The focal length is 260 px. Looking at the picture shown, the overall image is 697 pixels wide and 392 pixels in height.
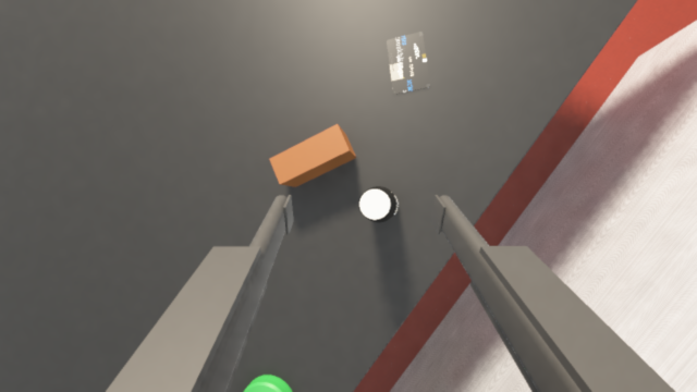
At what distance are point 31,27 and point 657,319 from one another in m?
1.236

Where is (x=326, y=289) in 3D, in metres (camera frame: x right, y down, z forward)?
(-0.035, 0.145, 0.405)

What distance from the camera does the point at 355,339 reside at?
0.393 meters

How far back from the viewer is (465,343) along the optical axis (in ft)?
2.425

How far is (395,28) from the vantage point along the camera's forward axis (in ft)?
1.302

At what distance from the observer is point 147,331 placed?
47.0 cm

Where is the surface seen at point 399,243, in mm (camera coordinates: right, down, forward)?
(75, 70, 385)

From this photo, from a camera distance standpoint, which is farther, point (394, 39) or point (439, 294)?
point (439, 294)

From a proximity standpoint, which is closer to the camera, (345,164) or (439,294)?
(345,164)

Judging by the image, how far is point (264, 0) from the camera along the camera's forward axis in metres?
0.444

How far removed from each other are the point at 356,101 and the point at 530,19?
0.862ft

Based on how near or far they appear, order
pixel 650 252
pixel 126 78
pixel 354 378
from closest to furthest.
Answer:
pixel 354 378 → pixel 650 252 → pixel 126 78

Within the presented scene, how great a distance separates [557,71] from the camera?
1.150ft

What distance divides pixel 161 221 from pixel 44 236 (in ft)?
0.946

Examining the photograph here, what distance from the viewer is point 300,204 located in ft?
1.374

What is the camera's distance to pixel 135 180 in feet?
1.597

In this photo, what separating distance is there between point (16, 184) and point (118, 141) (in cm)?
27.7
